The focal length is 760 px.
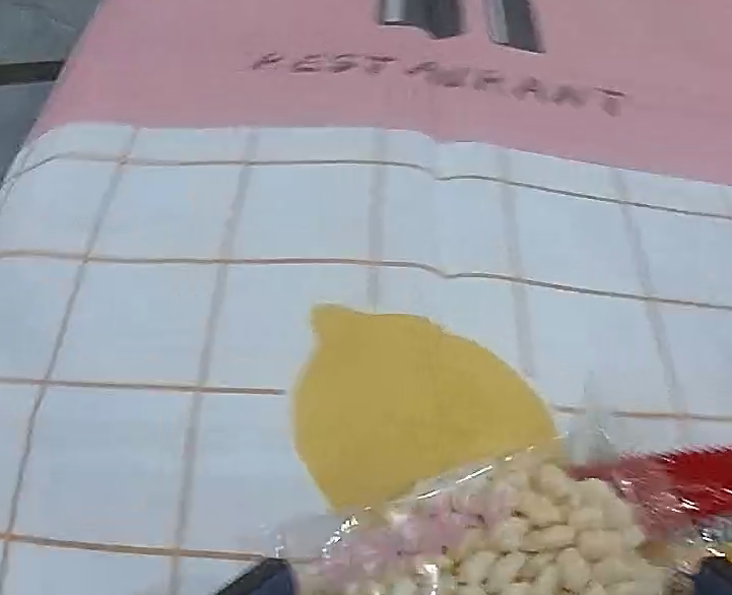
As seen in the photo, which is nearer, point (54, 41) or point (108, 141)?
point (108, 141)

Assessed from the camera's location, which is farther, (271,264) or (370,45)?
(370,45)

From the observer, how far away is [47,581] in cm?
16.6

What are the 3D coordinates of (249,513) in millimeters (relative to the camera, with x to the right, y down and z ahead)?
(-30, 52, 181)

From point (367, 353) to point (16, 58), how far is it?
1.020 metres

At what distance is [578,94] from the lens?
312 mm

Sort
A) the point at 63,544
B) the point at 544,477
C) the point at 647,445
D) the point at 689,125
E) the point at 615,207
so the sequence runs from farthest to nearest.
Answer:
the point at 689,125 → the point at 615,207 → the point at 647,445 → the point at 63,544 → the point at 544,477

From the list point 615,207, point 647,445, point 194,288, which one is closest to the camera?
point 647,445

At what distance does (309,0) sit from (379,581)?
290 mm

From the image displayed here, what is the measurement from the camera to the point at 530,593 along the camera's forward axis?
129 millimetres

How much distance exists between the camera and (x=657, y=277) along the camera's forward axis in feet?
0.803

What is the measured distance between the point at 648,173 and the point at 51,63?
0.954 meters

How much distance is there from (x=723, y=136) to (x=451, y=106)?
4.88 inches

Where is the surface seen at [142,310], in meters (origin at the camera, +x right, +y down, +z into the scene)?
(-0.067, 0.003, 0.220)

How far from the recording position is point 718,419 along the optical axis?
209mm

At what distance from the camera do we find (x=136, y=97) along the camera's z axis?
0.947 feet

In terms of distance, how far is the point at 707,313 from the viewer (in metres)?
0.236

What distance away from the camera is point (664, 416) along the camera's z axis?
0.683ft

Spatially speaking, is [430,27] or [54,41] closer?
[430,27]

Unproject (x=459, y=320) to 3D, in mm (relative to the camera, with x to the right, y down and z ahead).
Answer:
(28, 7, 225)

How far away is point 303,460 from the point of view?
19.1 centimetres

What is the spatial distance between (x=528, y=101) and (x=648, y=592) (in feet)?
0.745

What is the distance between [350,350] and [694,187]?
16.0cm
